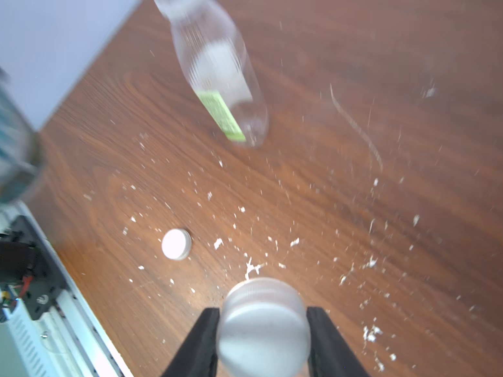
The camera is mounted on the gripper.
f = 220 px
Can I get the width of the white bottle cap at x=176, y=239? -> ~4.4 cm
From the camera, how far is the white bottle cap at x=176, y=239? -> ~31.8 cm
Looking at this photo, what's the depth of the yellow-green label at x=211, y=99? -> ~23.5 cm
